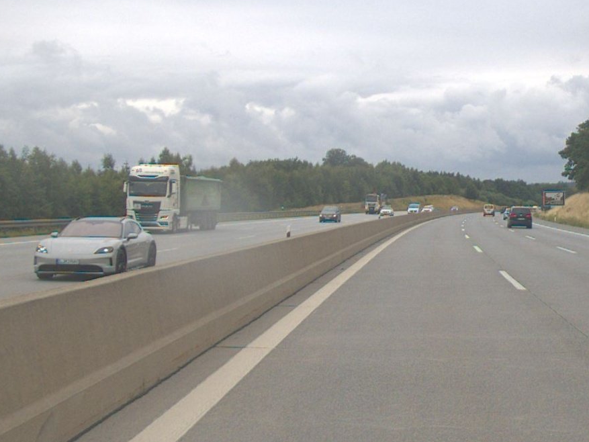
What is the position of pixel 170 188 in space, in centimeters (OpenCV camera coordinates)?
(-712, -182, 6492)

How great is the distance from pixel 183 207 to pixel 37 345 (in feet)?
194

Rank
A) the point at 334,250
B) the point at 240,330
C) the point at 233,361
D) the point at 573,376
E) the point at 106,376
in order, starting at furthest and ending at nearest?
the point at 334,250
the point at 240,330
the point at 233,361
the point at 573,376
the point at 106,376

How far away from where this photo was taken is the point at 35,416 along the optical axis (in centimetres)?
665

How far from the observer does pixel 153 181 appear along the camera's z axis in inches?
2550

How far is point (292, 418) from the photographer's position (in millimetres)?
7916

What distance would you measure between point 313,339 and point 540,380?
11.9 ft

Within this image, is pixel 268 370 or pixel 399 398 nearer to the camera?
pixel 399 398

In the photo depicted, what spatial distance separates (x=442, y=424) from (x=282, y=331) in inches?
229

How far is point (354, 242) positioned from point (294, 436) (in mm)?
27300

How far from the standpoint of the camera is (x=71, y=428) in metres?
7.20

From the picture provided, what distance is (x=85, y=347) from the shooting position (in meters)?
7.86

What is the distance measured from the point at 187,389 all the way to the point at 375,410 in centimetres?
182

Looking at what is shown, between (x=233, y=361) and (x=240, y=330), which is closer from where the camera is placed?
(x=233, y=361)

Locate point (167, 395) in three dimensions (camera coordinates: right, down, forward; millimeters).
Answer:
(-994, 1327, 8886)

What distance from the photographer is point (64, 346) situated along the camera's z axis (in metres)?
7.48

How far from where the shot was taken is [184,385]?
9.39 meters

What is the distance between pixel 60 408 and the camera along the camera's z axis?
7.08 metres

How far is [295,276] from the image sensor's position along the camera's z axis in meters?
19.5

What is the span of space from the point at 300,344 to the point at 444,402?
382 cm

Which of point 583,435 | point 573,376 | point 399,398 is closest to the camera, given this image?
point 583,435

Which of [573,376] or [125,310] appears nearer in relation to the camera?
[125,310]

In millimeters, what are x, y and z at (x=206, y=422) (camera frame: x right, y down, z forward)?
(-603, 1346, 7779)
